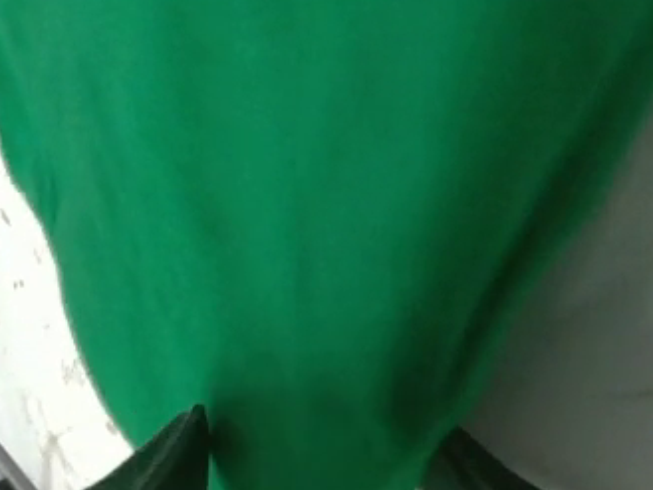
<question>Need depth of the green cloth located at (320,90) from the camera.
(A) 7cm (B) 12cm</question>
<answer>(B)</answer>
